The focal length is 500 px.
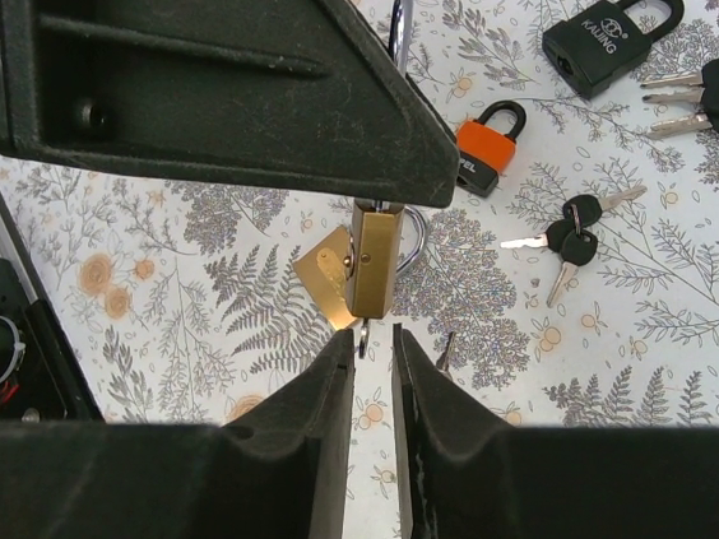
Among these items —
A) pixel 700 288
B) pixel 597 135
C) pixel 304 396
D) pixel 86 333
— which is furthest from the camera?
pixel 86 333

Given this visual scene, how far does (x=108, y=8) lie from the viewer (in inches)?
3.72

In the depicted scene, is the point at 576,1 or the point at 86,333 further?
the point at 86,333

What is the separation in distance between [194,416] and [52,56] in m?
0.356

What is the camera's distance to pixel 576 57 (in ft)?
1.089

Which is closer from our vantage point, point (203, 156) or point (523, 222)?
point (203, 156)

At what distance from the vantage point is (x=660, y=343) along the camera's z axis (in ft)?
0.981

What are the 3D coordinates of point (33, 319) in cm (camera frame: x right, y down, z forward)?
(-30.6, 4.7, 47.8)

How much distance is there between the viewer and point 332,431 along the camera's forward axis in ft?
0.260

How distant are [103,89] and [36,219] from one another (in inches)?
19.71

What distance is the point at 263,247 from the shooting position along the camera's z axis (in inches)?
16.29

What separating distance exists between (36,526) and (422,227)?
341 millimetres

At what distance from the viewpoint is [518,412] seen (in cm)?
31.8

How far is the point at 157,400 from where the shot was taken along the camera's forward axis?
1.362 ft

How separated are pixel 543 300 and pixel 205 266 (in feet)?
0.895

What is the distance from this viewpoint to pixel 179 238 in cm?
44.7

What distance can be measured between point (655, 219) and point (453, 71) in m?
0.186

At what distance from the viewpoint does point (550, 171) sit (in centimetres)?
34.7

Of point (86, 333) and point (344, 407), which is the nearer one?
point (344, 407)

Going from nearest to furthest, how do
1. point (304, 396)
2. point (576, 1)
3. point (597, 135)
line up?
point (304, 396), point (597, 135), point (576, 1)

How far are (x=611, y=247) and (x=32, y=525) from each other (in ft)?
1.135

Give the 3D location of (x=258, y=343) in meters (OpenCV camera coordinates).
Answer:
(-0.079, 0.058, 0.395)

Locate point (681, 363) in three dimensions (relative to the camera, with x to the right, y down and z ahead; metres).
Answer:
(0.195, 0.057, 0.293)
